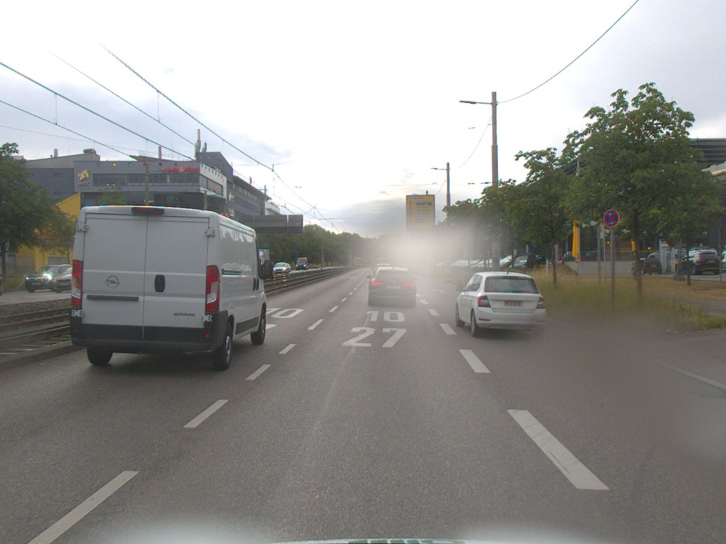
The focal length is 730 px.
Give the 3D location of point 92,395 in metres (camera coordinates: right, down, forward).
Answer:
(-3.15, 1.37, 8.55)

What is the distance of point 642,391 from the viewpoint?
986 centimetres

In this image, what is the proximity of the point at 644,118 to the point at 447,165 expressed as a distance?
189ft

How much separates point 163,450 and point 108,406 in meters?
2.04

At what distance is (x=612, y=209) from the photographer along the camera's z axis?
1757 cm

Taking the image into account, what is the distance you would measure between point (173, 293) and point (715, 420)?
650cm

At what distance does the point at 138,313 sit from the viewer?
929 centimetres

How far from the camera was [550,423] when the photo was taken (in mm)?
7571

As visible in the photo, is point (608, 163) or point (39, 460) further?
point (608, 163)

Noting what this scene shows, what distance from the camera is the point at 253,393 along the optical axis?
352 inches

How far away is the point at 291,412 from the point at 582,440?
3.03 m

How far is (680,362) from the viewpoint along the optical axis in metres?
12.6

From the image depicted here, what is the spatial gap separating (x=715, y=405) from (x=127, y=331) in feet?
24.0

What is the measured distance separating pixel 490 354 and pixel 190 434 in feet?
25.9

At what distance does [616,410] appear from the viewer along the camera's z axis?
8.40 meters

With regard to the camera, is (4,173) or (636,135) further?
(4,173)

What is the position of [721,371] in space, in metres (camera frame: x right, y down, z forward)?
(5.62, 1.50, 11.45)

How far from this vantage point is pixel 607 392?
978 centimetres

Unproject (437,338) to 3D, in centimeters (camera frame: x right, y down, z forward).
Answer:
(163, 140, 1614)

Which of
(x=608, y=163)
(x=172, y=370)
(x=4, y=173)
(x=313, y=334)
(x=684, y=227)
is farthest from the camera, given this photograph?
(x=4, y=173)

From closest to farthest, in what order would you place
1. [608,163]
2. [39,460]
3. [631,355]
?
[39,460] < [631,355] < [608,163]

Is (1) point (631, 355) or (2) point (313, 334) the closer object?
(1) point (631, 355)

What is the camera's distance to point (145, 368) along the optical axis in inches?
424
